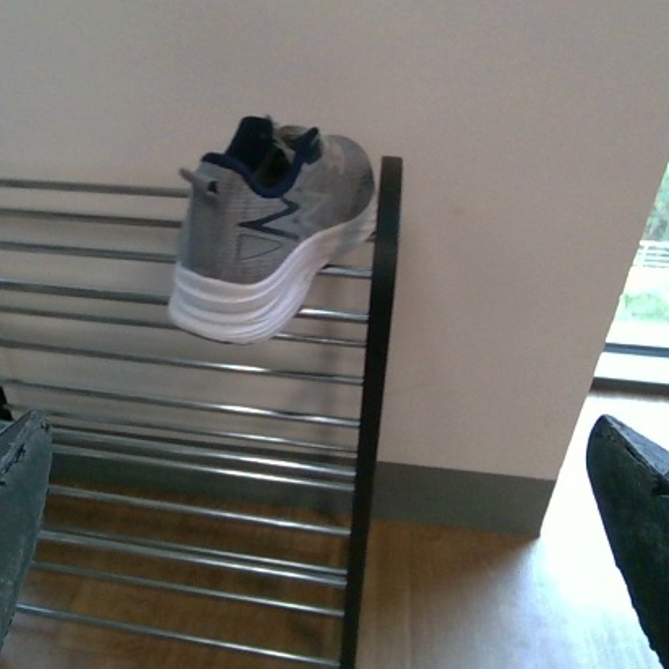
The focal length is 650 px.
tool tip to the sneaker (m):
0.288
